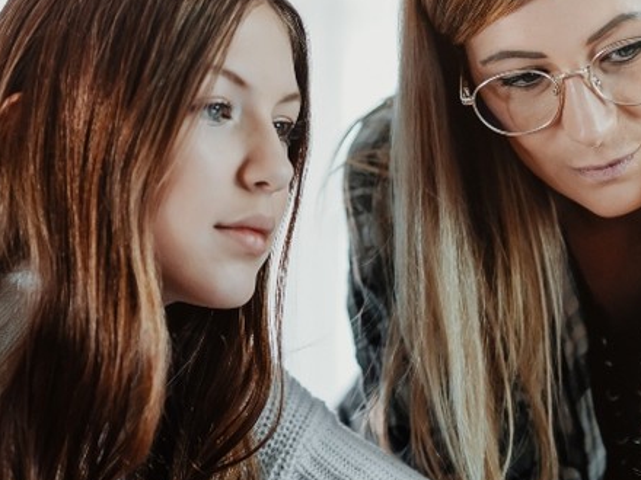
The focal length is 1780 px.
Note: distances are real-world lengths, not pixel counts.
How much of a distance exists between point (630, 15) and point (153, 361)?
56 cm

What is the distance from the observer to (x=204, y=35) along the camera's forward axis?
50.1 inches

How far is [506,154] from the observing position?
1.66 metres

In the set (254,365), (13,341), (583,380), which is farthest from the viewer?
(583,380)

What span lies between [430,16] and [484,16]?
81mm

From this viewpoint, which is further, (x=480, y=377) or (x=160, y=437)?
(x=480, y=377)

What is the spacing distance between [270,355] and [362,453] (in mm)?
106

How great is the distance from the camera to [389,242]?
5.61ft

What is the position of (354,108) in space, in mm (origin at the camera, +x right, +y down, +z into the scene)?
(76, -293, 3973)

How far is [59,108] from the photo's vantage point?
1.24 m

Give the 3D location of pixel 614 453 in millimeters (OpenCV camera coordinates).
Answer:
(279, 202, 1687)

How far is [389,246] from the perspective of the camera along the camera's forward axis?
5.62 feet

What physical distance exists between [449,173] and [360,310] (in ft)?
0.62

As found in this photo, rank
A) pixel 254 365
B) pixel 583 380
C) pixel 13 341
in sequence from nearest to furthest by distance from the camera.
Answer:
pixel 13 341, pixel 254 365, pixel 583 380

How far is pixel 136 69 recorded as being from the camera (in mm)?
1239

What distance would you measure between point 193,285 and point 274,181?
10cm

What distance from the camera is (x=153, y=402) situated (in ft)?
3.89

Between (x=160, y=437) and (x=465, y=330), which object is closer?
(x=160, y=437)

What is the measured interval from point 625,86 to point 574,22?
3.1 inches

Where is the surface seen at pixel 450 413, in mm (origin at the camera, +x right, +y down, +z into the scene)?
(118, 158, 1617)

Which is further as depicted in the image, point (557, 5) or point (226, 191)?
point (557, 5)

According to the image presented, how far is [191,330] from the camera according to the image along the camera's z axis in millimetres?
1420

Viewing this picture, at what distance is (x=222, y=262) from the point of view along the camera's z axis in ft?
4.21
